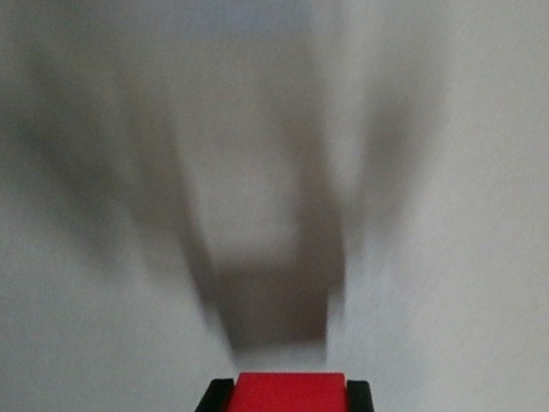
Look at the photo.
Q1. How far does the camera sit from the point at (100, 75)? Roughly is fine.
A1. Around 149 mm.

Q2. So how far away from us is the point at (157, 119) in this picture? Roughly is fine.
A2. The camera is 154 mm from the point at (157, 119).

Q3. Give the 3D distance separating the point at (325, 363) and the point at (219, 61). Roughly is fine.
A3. About 120 mm, straight-line.

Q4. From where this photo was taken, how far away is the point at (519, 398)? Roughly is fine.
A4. The depth is 197 mm.

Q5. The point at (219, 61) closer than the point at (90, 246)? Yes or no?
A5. Yes

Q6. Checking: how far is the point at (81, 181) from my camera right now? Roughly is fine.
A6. The depth is 163 mm.

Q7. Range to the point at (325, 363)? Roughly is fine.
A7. That's 192 mm.

